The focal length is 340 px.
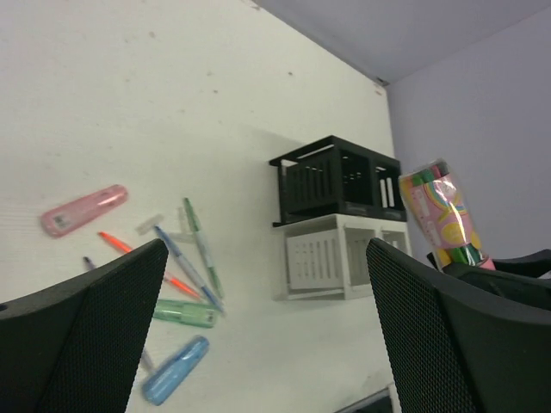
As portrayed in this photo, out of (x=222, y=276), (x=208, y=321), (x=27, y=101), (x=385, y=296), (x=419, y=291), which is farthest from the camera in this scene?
(x=222, y=276)

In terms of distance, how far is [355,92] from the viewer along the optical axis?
78.3 centimetres

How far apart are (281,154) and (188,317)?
0.301 meters

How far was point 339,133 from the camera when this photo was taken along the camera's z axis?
0.700m

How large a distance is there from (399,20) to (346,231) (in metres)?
0.522

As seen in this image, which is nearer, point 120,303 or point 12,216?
point 120,303

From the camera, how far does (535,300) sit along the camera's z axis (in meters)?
0.256

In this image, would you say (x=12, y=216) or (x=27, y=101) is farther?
(x=27, y=101)

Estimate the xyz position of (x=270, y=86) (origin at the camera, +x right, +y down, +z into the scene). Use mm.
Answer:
(-17, -213, 581)

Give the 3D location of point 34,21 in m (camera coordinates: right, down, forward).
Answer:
(-0.256, -0.196, 0.346)

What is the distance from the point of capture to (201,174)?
45.0 centimetres

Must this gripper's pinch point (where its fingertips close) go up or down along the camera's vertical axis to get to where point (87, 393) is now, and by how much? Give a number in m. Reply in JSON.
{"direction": "down", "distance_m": 0.026}

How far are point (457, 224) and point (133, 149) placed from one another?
0.349 m

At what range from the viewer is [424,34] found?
748 millimetres

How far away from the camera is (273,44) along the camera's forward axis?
23.89 inches

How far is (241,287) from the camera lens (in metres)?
0.460

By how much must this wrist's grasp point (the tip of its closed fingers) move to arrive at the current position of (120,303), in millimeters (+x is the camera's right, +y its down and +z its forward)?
(-45, 7, -39)

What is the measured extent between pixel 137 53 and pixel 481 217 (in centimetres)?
73.0

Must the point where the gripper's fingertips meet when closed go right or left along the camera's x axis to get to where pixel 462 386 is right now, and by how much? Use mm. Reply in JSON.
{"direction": "right", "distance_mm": 50}

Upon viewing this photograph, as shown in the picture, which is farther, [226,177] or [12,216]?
[226,177]

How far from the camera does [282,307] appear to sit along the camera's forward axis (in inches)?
19.82

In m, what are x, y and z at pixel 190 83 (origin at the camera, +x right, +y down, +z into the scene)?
(-0.126, -0.175, 0.466)

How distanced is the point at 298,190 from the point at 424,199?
0.803ft

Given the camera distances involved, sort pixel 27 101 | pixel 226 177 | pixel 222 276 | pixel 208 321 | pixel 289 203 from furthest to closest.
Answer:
pixel 289 203 > pixel 226 177 > pixel 222 276 > pixel 208 321 > pixel 27 101

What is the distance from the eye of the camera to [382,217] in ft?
1.653

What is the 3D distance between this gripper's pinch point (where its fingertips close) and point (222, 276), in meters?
0.309

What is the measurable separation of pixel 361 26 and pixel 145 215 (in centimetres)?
61.1
